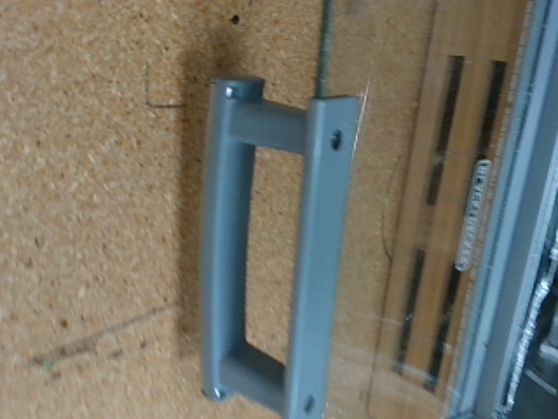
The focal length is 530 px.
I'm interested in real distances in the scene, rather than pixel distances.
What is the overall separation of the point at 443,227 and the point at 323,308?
16.3cm

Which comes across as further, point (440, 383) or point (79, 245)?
point (440, 383)

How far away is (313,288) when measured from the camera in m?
0.184

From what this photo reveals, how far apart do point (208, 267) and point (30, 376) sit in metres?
0.072

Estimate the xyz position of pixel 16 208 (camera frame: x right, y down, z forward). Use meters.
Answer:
(-0.085, 0.000, 0.168)

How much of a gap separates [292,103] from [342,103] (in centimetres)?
8.0

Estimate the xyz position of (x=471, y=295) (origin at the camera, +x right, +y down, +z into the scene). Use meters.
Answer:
(0.104, 0.050, 0.303)

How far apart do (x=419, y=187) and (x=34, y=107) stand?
0.237 m

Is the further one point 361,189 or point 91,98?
point 361,189

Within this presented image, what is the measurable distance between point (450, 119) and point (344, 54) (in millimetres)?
88

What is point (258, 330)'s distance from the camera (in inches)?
10.96

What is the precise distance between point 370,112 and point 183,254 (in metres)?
0.134

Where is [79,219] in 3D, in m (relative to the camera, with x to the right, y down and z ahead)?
(-0.072, 0.004, 0.185)

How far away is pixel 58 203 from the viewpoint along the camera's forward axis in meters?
0.178

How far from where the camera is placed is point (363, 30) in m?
0.268

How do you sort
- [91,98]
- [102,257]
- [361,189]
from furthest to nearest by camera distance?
1. [361,189]
2. [102,257]
3. [91,98]

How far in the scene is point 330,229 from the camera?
18.2cm

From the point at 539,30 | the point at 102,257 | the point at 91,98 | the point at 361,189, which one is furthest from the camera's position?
the point at 361,189

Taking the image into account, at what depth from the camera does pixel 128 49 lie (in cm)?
18.0

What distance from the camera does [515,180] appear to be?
291 millimetres

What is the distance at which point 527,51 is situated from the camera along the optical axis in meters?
0.264

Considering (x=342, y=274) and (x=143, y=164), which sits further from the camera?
(x=342, y=274)

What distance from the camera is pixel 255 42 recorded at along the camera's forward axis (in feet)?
0.721
